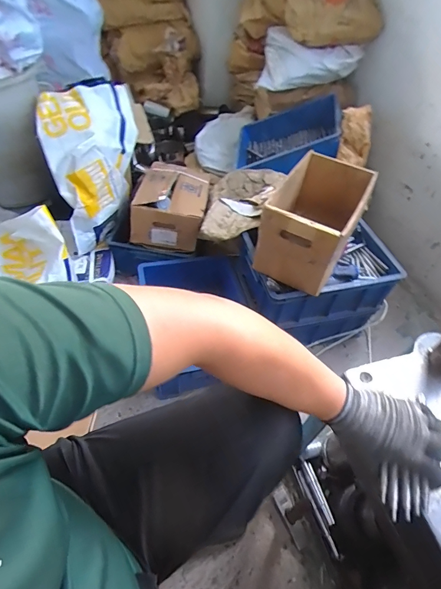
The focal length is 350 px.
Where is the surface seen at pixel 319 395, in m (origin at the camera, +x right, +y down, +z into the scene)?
(0.125, 0.127, 0.443)

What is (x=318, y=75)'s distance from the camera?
1.308 m

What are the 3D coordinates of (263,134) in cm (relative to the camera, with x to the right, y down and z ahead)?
(17.7, -65.3, 143.8)

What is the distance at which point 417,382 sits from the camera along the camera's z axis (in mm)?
583

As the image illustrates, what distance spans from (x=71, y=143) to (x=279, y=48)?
873 mm

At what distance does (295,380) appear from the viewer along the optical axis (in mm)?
419

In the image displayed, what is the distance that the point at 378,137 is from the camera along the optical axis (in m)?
1.342

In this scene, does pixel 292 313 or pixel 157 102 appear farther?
pixel 157 102

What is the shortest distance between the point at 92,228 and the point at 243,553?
93.0 cm

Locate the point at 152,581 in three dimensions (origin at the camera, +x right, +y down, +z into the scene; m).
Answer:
(-0.076, 0.319, 0.392)

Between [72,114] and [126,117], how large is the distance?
160 mm

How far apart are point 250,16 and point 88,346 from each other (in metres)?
1.654

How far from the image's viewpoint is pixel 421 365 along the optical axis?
59.9 cm

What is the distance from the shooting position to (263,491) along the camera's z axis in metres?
0.455

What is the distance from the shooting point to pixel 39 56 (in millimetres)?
1139

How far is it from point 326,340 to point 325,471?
0.388m

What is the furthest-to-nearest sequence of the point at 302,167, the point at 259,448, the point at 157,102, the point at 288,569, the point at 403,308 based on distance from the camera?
the point at 157,102, the point at 403,308, the point at 302,167, the point at 288,569, the point at 259,448

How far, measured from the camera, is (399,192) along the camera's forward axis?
1.314 meters

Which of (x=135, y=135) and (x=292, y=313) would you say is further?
(x=135, y=135)

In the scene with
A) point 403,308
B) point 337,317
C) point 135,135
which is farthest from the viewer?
point 403,308

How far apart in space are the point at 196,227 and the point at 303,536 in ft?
2.750

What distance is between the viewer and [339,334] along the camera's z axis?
3.564 ft

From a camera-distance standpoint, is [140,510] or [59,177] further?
[59,177]
